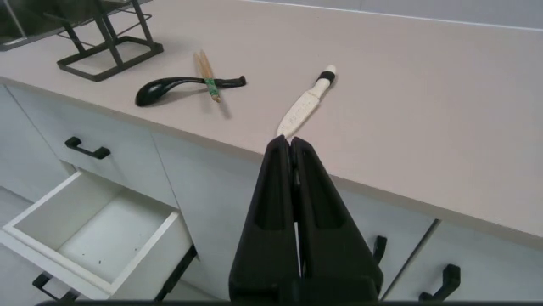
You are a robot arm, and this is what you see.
Q1. What's the range from the camera to point (414, 220) (centimeters)? Format: JSON
A1. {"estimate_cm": 29.6}

Q2. What distance separates point (27, 113) from point (497, 42) (centimeters)? Format: JSON
A2. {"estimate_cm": 96.0}

Q3. Calculate the distance from point (86, 220) to point (414, 220). Measure in centimeters. Format: JSON
A3. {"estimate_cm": 77.1}

Q4. How far are point (416, 289) and point (117, 161) from each other (centimeters)? Format: JSON
A4. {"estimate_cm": 52.2}

